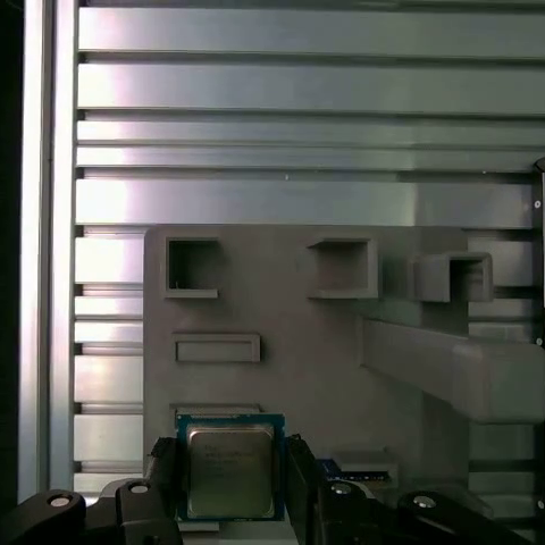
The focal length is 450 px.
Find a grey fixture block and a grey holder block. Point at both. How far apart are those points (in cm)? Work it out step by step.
Grey fixture block: at (194, 346), depth ≈ 28.8 cm
Grey holder block: at (444, 273), depth ≈ 26.1 cm
Offset across the image ≈ 15.4 cm
Depth offset = 28.8 - 26.1 = 2.7 cm
Straight-line distance = √(offset across the image² + depth offset²) = √(15.4² + 2.7²) = 15.6 cm
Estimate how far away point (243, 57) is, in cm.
31.0
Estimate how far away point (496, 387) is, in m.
0.16
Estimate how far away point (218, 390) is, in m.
0.30
